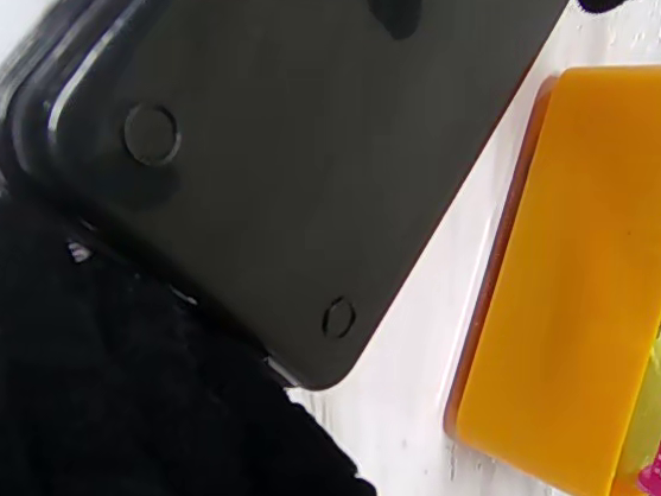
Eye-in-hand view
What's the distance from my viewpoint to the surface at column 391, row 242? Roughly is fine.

~15 cm

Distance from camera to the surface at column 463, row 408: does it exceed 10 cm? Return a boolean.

true

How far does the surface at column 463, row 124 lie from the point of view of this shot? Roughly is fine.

~16 cm

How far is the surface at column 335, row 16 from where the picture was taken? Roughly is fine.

~12 cm

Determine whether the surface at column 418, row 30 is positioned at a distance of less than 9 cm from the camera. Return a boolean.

false

